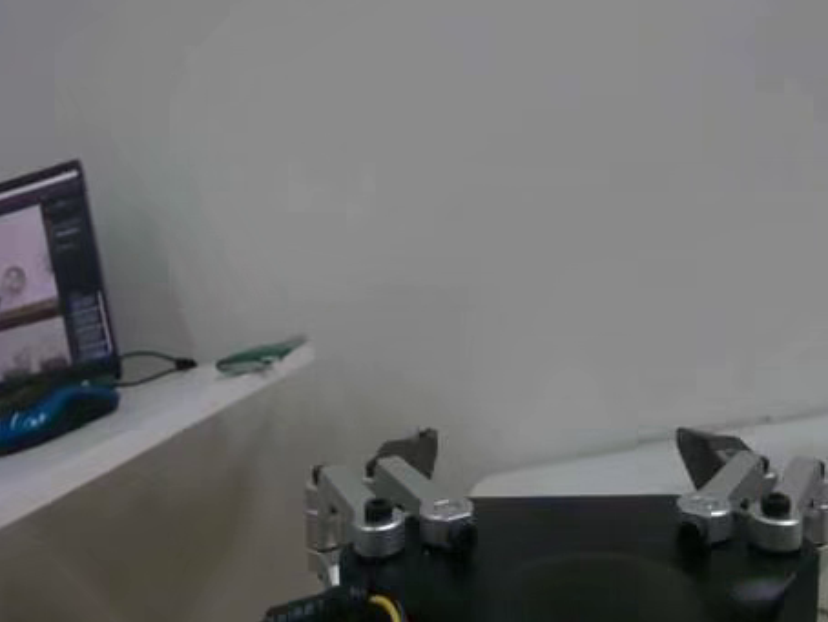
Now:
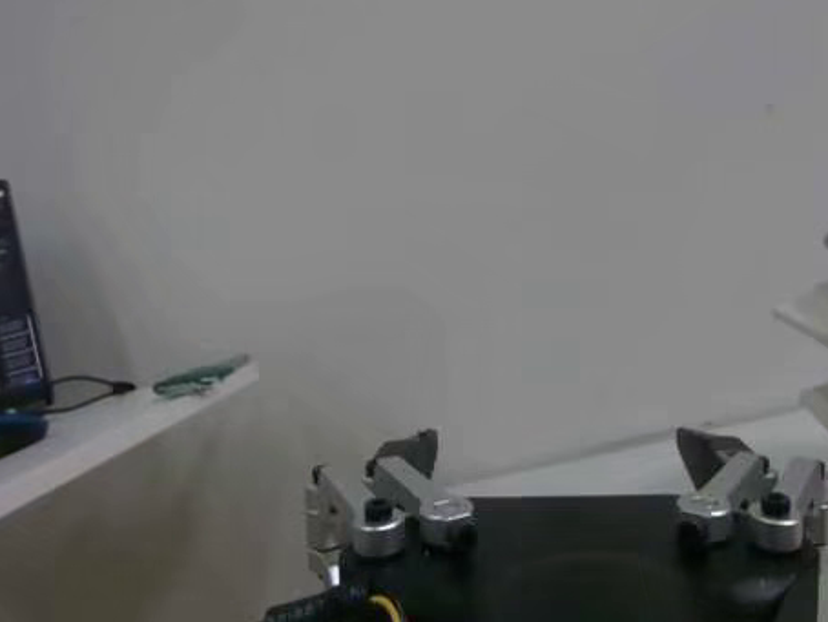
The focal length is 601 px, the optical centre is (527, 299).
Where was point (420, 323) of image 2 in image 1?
[474, 307]
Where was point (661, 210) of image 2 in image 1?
[725, 194]
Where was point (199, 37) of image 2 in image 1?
[261, 18]
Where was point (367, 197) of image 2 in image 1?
[423, 179]
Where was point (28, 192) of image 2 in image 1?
[100, 171]
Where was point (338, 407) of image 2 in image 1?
[391, 389]
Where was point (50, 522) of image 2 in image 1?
[118, 490]
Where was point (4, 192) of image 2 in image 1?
[78, 172]
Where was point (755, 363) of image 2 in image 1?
[822, 356]
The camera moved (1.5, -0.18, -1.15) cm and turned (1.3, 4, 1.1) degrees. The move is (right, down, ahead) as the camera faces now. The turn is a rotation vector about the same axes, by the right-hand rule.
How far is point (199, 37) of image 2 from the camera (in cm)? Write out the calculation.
In image 1: (261, 18)
Lens distortion: small
Without the rotation = (261, 18) rotated by (-1.3, -4, -1.1) degrees = (207, 31)
Disparity in x = 207 − 199 = 8 px, too small to triangulate
Estimated depth ≈ 68.9 cm
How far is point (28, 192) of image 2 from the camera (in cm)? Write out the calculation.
In image 1: (100, 171)
Lens distortion: small
Without the rotation = (100, 171) rotated by (-1.3, -4, -1.1) degrees = (33, 188)
Disparity in x = 33 − 28 = 5 px, too small to triangulate
Estimated depth ≈ 74.5 cm
